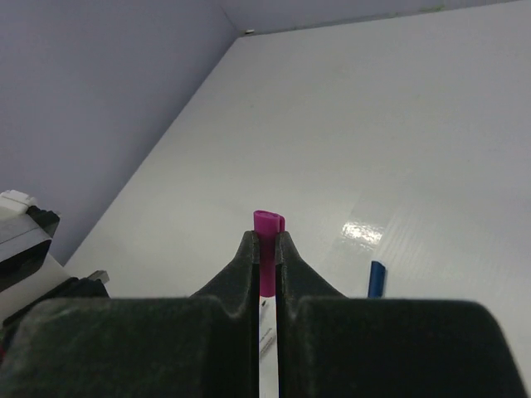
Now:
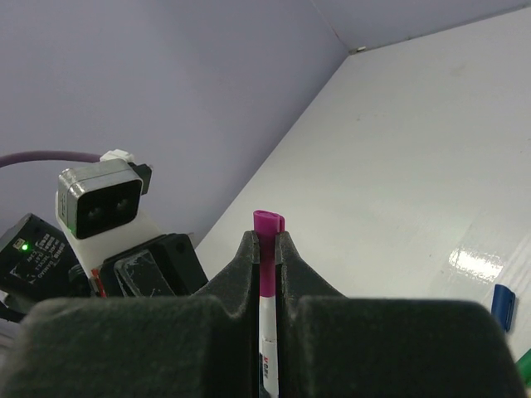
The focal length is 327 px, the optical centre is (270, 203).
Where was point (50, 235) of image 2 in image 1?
moved
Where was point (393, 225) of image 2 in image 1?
[289, 211]
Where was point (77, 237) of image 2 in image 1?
moved
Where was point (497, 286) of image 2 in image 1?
[373, 262]
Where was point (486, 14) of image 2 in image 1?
[359, 16]
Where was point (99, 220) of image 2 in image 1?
moved
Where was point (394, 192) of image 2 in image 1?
[288, 179]
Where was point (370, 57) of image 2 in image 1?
[260, 42]
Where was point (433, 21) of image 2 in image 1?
[316, 14]
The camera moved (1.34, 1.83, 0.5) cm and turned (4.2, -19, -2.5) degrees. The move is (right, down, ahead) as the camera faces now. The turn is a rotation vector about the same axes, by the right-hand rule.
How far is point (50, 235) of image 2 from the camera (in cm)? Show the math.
Match in image 1: it moved, so can't triangulate
Depth by eye: about 24.0 cm
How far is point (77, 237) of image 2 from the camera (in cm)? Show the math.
Match in image 1: it moved, so can't triangulate
Depth by eye: about 19.6 cm
